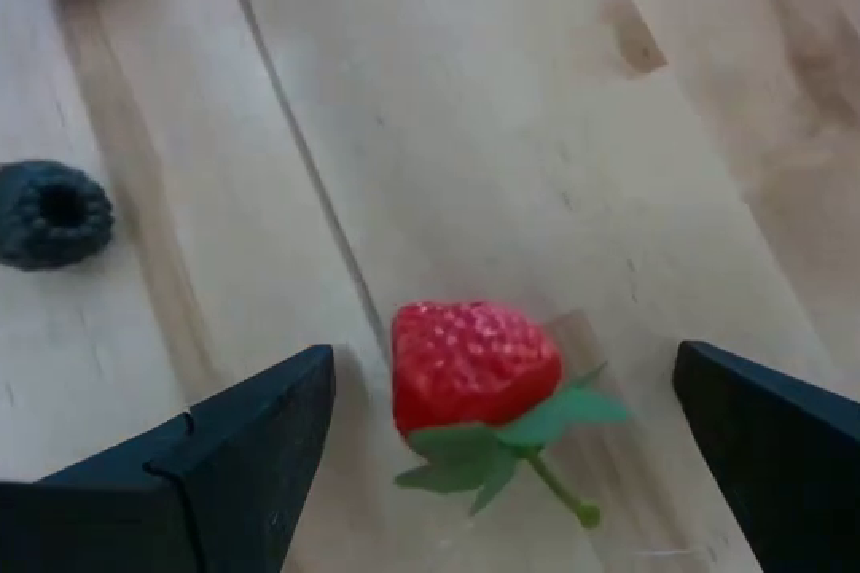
If the left and right halves of the photo were swapped, would the blackberry end up in the right half?
A: no
B: yes
Answer: B
If the red strawberry at (478,360) were packed so it is in the same image column as the blackberry, would that mean pushing it left?
A: yes
B: no
Answer: A
Reading the image from its top edge downward, does the blackberry come before the red strawberry at (478,360)?
A: yes
B: no
Answer: A
